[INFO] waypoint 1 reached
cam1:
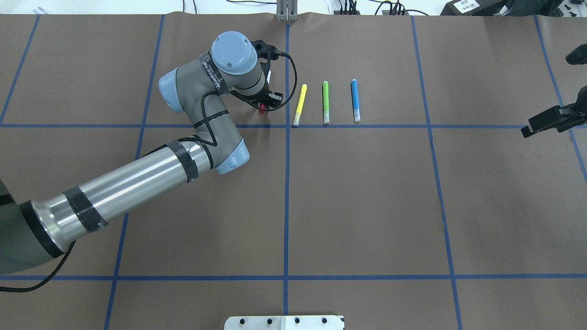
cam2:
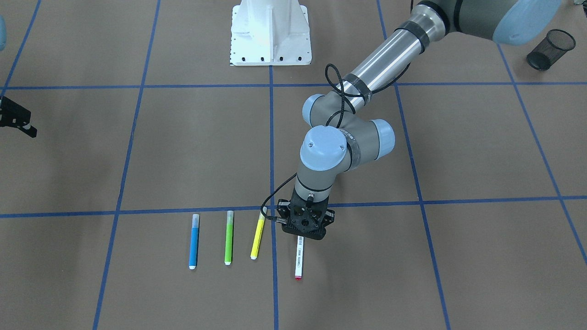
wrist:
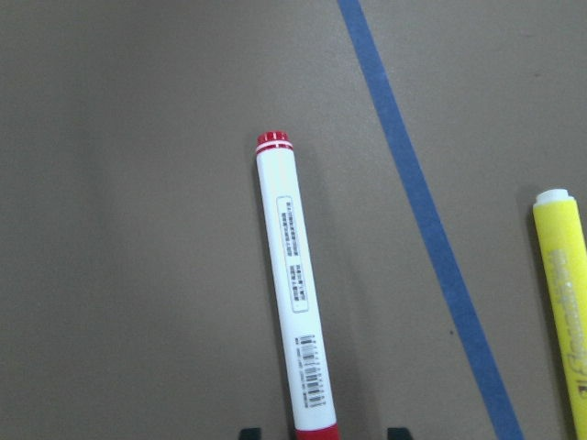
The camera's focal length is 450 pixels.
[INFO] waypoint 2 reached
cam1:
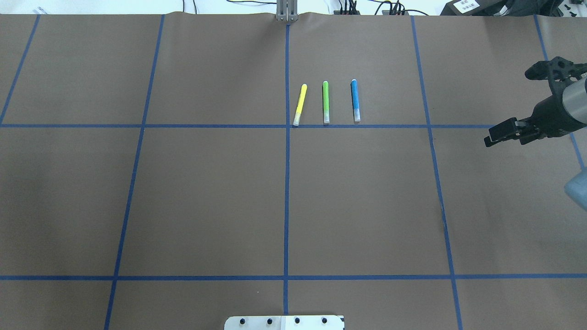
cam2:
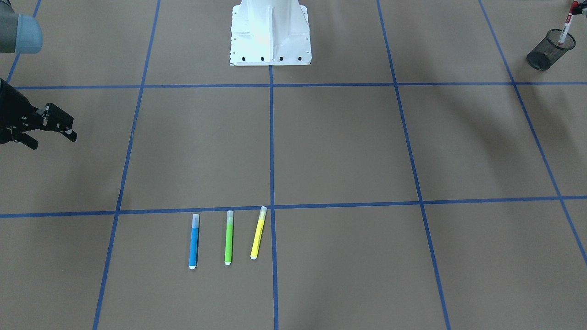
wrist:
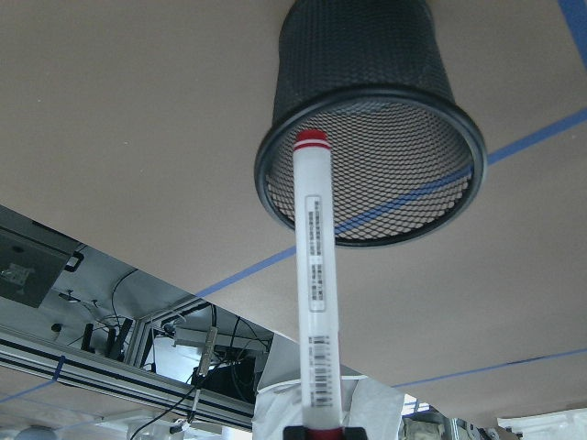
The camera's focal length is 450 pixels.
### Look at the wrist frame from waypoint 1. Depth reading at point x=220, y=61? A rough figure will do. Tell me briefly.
The camera is separated from point x=220, y=61 by 21 centimetres.

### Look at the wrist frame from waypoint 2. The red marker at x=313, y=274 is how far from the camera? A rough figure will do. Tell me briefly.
The range from the camera to the red marker at x=313, y=274 is 14 centimetres.

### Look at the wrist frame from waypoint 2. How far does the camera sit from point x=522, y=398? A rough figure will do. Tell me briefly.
The depth of point x=522, y=398 is 73 centimetres.

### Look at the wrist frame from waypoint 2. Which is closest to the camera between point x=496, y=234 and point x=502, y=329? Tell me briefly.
Looking at point x=496, y=234 and point x=502, y=329, the camera sits closer to point x=496, y=234.

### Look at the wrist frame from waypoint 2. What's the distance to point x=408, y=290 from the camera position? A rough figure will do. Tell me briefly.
Relative to the camera, point x=408, y=290 sits at a depth of 43 centimetres.

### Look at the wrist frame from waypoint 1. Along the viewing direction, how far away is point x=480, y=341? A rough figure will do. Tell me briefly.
The estimated depth of point x=480, y=341 from the camera is 18 centimetres.

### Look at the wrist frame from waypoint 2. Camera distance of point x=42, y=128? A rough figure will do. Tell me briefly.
Seen from the camera, point x=42, y=128 lies at a depth of 27 centimetres.

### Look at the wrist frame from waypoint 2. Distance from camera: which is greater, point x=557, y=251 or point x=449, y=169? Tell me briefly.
Given point x=557, y=251 and point x=449, y=169, the farther one from the lens is point x=557, y=251.

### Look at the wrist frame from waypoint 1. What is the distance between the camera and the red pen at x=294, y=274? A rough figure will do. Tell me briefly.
The red pen at x=294, y=274 sits 18 centimetres from the camera.

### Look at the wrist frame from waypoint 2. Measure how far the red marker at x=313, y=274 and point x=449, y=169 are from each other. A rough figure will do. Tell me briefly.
Measured in 3D, the distance from the red marker at x=313, y=274 to point x=449, y=169 is 9 centimetres.

